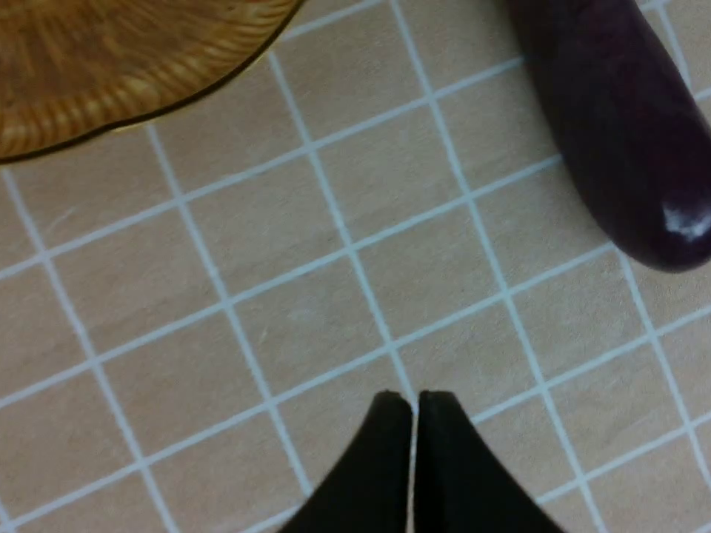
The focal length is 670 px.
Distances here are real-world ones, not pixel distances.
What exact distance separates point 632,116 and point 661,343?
3.71 inches

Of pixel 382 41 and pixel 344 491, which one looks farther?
pixel 382 41

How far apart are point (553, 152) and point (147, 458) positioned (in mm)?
182

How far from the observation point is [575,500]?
0.827ft

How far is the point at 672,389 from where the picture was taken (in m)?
0.253

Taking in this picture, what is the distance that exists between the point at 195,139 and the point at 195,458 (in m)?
0.111

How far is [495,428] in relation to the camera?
0.811 feet

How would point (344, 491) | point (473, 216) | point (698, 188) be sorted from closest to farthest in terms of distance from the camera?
point (344, 491) < point (698, 188) < point (473, 216)

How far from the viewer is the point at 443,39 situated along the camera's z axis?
240 mm

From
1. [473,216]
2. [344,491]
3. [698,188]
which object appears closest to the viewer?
[344,491]

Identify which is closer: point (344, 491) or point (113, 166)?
point (344, 491)

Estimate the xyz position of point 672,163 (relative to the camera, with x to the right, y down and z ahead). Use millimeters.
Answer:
(99, -32, 205)

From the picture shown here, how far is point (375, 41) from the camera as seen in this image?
238 millimetres

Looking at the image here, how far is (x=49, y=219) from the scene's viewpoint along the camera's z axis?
232 mm

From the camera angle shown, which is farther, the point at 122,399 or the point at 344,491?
the point at 122,399

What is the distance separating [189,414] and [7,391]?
0.059 meters

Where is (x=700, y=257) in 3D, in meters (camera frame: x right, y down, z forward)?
(0.112, -0.003, 0.211)

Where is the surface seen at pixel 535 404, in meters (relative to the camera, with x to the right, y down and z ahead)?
(0.068, 0.052, 0.248)

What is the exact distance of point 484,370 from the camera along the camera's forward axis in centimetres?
24.6

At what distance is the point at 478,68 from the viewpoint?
24.2 cm

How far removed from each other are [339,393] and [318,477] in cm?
3.1

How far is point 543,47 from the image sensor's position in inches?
8.72

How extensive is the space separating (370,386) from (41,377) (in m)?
0.111
